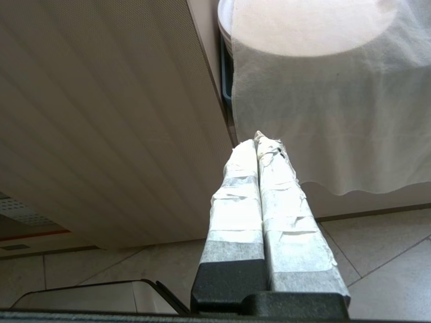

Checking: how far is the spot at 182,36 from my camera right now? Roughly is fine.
In camera coordinates, the spot at 182,36 has a depth of 26 centimeters.
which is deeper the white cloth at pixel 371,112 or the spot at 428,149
Given the white cloth at pixel 371,112 and the spot at 428,149, the farther one from the lens is the spot at 428,149.
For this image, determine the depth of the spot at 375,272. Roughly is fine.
Along the camera's viewing axis, the spot at 375,272 is 58 centimeters out.
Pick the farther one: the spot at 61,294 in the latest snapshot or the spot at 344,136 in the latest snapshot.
Ranking the spot at 61,294 in the latest snapshot and the spot at 344,136 in the latest snapshot by depth, the farther comes out as the spot at 61,294 in the latest snapshot.
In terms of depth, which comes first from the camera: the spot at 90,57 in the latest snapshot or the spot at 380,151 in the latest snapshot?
Out of the spot at 90,57 in the latest snapshot and the spot at 380,151 in the latest snapshot, closest to the camera is the spot at 90,57 in the latest snapshot.
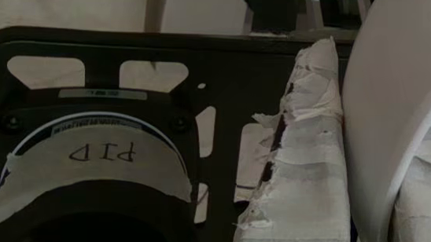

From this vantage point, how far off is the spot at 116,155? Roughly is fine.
In this image, the depth of the spot at 116,155 is roughly 22 centimeters.
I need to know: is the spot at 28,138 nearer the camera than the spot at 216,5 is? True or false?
true
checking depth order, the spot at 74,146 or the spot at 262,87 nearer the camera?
Comparing the spot at 74,146 and the spot at 262,87, the smaller distance from the camera belongs to the spot at 74,146.
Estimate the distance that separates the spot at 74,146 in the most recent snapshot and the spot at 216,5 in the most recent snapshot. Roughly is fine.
In the real scene, the spot at 74,146 in the most recent snapshot and the spot at 216,5 in the most recent snapshot are separated by 73 centimeters, point to point.
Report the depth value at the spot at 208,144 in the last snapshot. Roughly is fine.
The distance between the camera and the spot at 208,144 in the last snapshot comes out to 30 centimeters.
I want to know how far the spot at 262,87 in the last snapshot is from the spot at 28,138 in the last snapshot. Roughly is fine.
A straight line from the spot at 262,87 in the last snapshot to the spot at 28,138 in the last snapshot would be 12 centimeters long.
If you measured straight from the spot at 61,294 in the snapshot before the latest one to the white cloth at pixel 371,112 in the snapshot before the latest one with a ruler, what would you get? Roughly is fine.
As the crow flies, the spot at 61,294 in the snapshot before the latest one to the white cloth at pixel 371,112 in the snapshot before the latest one is 56 centimeters.
